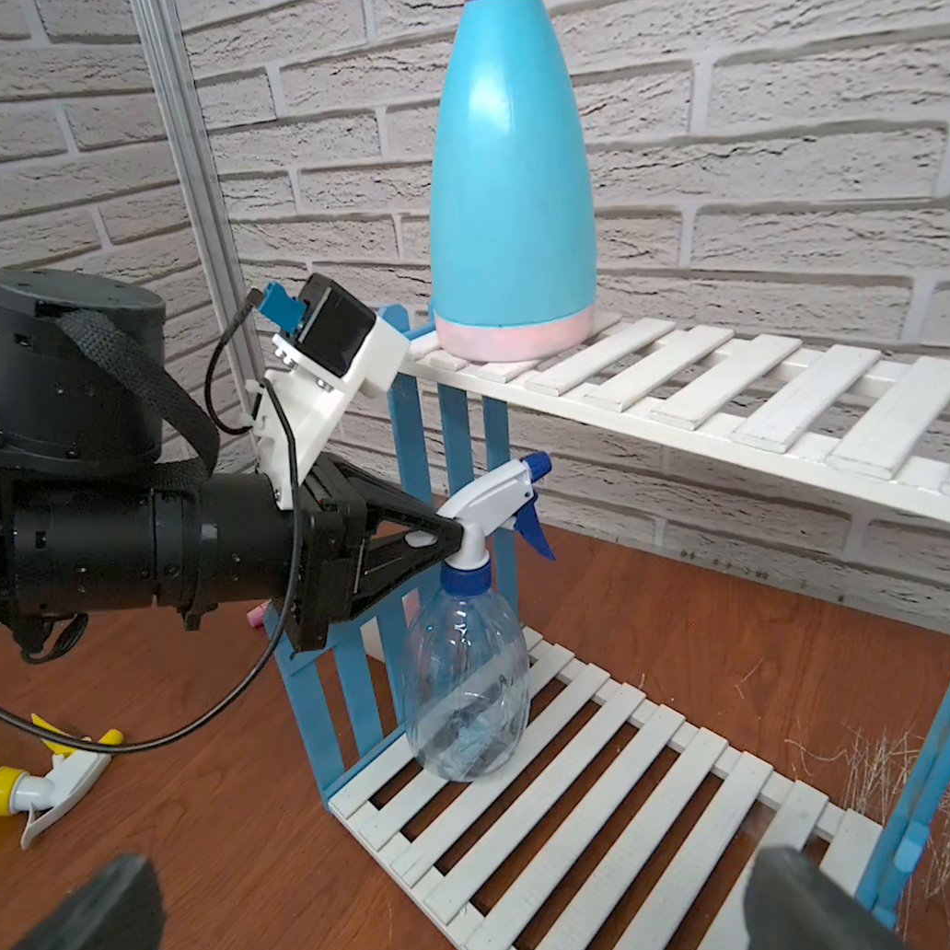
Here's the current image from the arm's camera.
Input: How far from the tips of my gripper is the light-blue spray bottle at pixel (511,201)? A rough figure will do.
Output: about 0.26 meters
